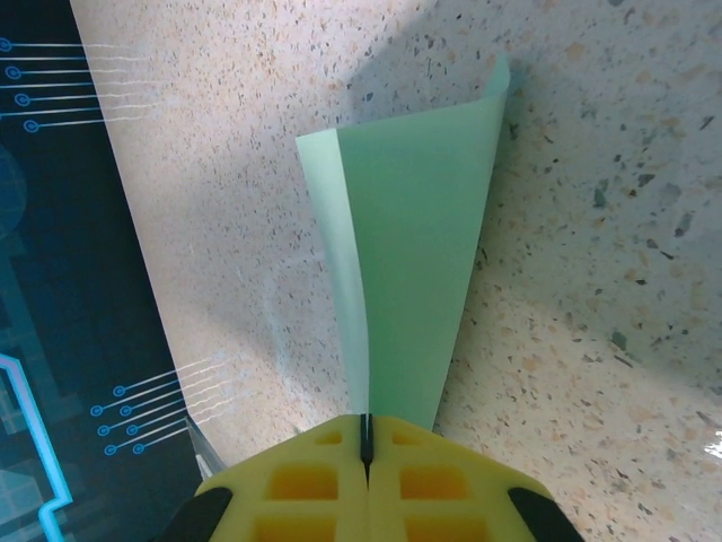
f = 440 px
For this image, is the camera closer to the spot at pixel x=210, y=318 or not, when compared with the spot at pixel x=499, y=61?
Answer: No
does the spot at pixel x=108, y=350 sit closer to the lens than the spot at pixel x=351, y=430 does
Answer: No
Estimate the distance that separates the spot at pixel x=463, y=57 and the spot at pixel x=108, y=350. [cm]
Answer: The segment joining the spot at pixel x=463, y=57 and the spot at pixel x=108, y=350 has a length of 78.1 cm.
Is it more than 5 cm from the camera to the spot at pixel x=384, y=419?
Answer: Yes
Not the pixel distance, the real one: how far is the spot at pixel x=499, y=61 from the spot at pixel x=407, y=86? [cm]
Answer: The Euclidean distance from the spot at pixel x=499, y=61 to the spot at pixel x=407, y=86 measures 3.4 cm.
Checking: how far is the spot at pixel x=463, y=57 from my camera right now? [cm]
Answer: The distance from the camera to the spot at pixel x=463, y=57 comes out to 10.9 cm.
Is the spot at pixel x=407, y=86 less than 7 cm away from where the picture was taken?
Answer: No
